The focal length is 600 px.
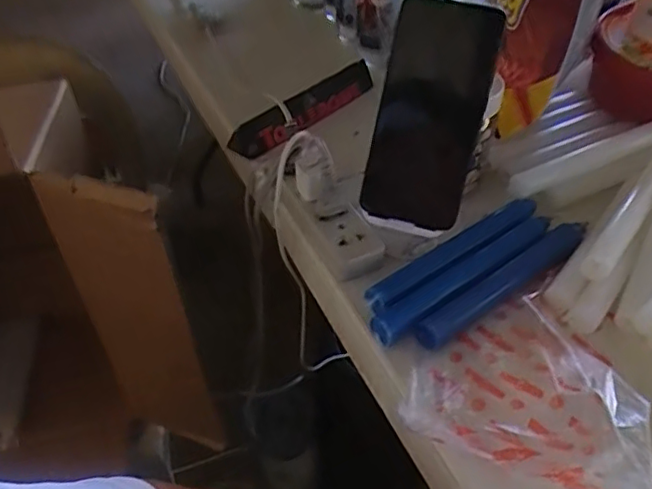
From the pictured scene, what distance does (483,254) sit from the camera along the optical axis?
497 millimetres

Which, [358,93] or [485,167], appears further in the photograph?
[358,93]

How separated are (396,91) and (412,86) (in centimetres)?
1.3

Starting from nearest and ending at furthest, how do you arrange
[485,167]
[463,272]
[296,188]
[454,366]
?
[454,366] → [463,272] → [296,188] → [485,167]

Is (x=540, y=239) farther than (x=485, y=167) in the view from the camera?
No

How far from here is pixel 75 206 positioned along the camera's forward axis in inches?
20.88

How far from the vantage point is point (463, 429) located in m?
0.36

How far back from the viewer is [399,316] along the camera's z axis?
0.44 m

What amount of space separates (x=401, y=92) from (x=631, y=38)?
1.037 ft

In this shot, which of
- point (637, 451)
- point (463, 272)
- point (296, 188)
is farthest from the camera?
point (296, 188)

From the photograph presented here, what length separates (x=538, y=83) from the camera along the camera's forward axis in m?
0.59

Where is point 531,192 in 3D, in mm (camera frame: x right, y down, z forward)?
(191, -48, 557)

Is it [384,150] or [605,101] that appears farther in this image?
[605,101]

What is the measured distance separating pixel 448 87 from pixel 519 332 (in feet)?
0.64

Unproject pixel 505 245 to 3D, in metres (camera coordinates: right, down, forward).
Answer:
(0.152, 0.001, 0.506)

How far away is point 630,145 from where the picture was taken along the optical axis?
0.59 m

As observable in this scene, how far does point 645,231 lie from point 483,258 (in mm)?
145

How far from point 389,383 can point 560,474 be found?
0.13 metres

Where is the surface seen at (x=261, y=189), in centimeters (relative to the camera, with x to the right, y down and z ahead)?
(-6.5, -5.6, 60.1)

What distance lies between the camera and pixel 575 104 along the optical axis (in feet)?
2.24

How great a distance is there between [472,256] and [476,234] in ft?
0.09

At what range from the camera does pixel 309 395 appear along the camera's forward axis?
888 mm

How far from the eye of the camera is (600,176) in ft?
1.90
